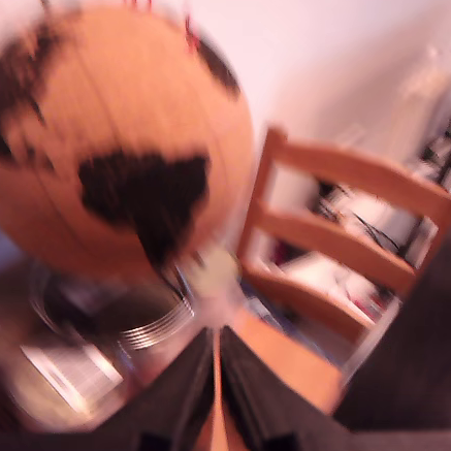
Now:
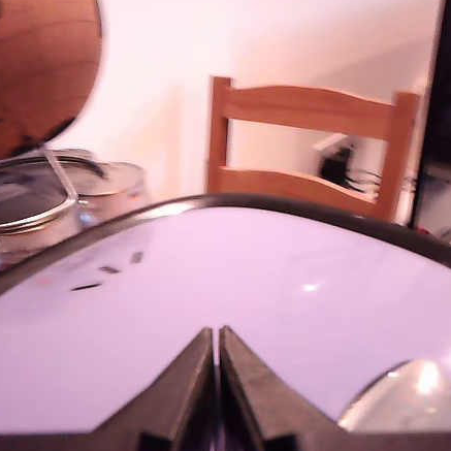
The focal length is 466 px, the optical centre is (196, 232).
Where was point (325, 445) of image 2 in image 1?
on the gripper
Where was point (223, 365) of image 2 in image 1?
on the gripper
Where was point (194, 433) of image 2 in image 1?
on the gripper
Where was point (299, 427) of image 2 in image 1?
on the gripper
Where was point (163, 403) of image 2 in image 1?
on the gripper
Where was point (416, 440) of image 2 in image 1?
on the gripper
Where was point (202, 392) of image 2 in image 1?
on the gripper
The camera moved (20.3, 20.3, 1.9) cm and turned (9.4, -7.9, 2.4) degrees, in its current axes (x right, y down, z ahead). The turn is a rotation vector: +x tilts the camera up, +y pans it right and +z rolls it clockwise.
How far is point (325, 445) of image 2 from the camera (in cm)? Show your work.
Match in image 1: it moves with the camera, so can't triangulate
Depth by eye ~ 5.5 cm
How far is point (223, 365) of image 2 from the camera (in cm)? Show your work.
Match in image 1: it moves with the camera, so can't triangulate
Depth by eye ~ 11.3 cm
